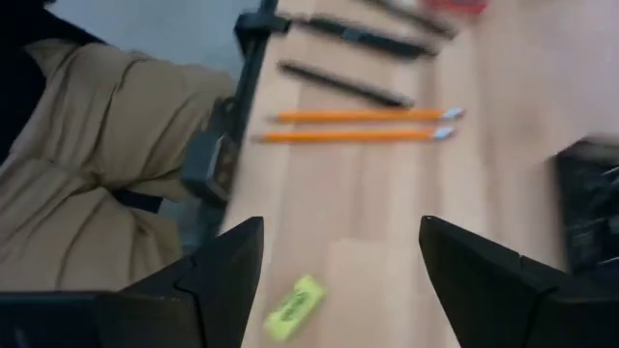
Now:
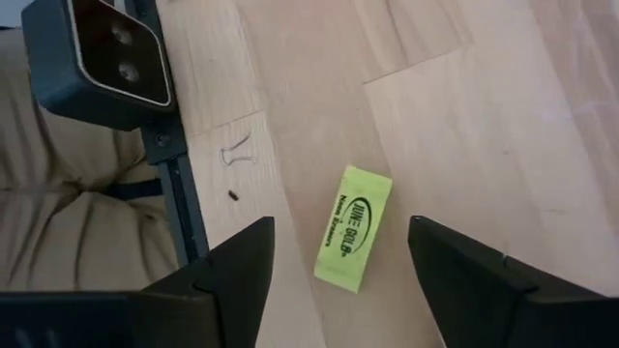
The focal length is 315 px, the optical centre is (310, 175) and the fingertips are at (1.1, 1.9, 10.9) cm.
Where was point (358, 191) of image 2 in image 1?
[303, 290]
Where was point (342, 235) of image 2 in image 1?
[286, 309]
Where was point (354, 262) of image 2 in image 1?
[287, 326]
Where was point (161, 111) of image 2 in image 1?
[222, 200]
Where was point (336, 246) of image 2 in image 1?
[280, 314]
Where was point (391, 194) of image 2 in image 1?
[321, 298]
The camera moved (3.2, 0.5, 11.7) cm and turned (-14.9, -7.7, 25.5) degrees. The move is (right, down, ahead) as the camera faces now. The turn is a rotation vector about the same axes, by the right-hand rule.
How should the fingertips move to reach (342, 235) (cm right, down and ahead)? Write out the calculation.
Same point in image 1: (286, 309)
Lens distortion: small, but the shift is too small to rely on once the turn is undone
Depth: about 12.7 cm
Right of the camera = (x - centre x) * depth / focal length = (342 - 310) * 12.7 / 315 = 1.3 cm
Down from the camera = (y - centre y) * depth / focal length = (235 - 175) * 12.7 / 315 = 2.4 cm
From the fingertips = (right, down, depth) - fingertips = (1.3, 2.4, 12.7) - (1.1, 1.9, 10.9) = (0.2, 0.5, 1.8) cm
If I closed now, would that point be between the fingertips? maybe
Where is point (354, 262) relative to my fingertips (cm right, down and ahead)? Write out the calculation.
Same point in image 1: (287, 326)
Lens distortion: small, but the shift is too small to rely on once the turn is undone
Depth: about 12.5 cm
Right of the camera = (x - centre x) * depth / focal length = (354 - 310) * 12.5 / 315 = 1.7 cm
Down from the camera = (y - centre y) * depth / focal length = (262 - 175) * 12.5 / 315 = 3.5 cm
From the fingertips = (right, down, depth) - fingertips = (1.7, 3.5, 12.5) - (1.1, 1.9, 10.9) = (0.6, 1.6, 1.6) cm
If I closed now, would that point be between the fingertips? no
